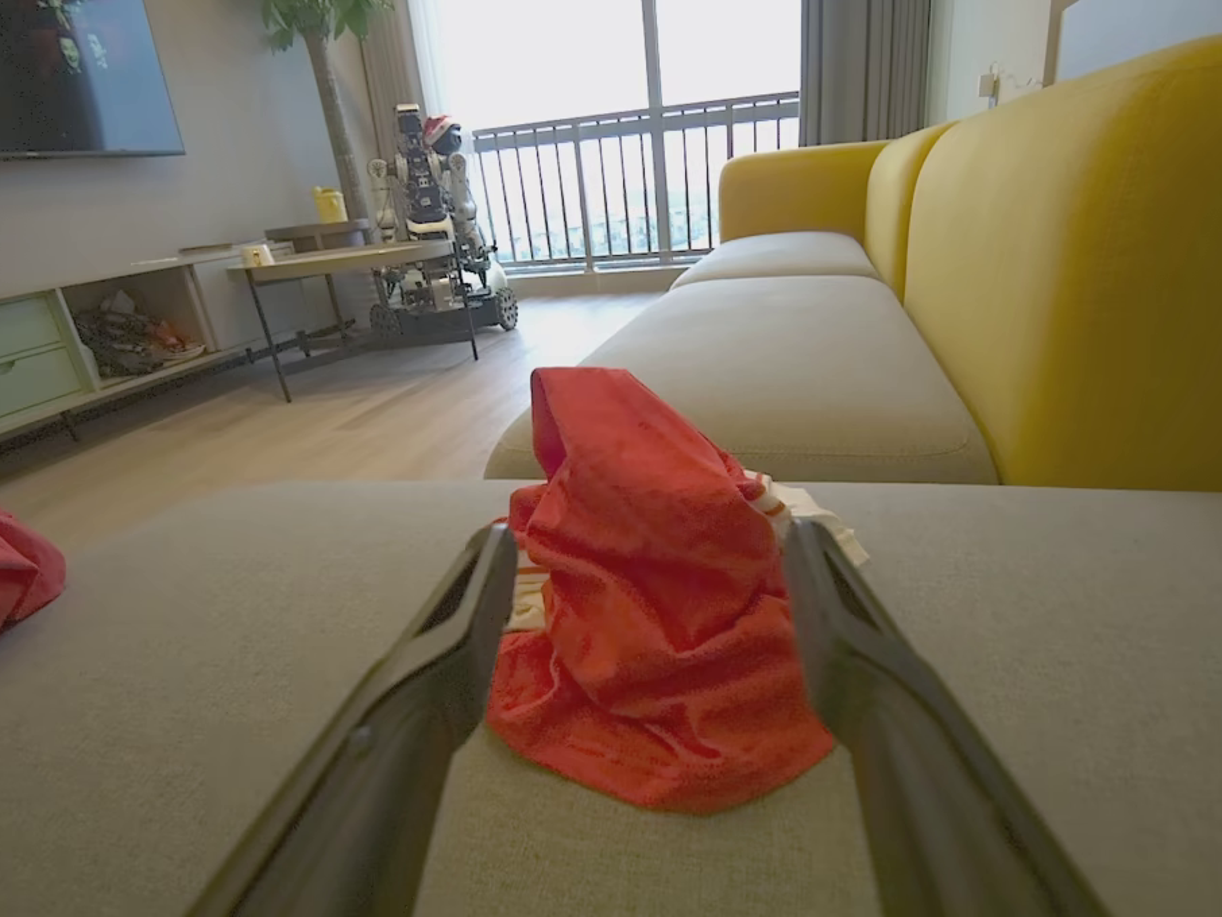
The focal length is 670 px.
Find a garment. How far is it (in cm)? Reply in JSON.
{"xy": [652, 620], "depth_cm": 26.8}
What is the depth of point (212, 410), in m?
2.321
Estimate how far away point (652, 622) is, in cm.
26.7
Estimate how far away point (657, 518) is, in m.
0.262
